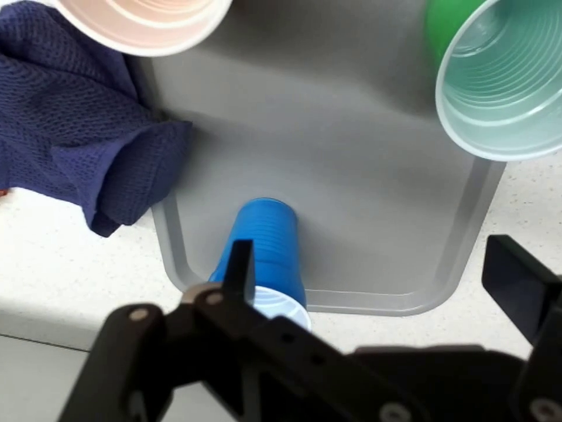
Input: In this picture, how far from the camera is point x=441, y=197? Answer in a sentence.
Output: It's about 38.7 cm away.
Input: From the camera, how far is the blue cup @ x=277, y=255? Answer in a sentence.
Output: It's 33.2 cm away.
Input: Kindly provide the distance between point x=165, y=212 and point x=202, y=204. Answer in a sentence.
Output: I get 3.4 cm.
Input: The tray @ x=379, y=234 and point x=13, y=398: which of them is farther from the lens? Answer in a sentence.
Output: That would be point x=13, y=398.
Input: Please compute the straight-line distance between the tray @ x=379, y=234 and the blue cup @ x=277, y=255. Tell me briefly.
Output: Straight line: 13.3 cm.
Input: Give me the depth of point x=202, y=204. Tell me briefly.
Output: Roughly 41.3 cm.
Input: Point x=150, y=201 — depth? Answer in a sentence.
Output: The camera is 35.3 cm from point x=150, y=201.
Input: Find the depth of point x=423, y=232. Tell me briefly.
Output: Roughly 41.4 cm.
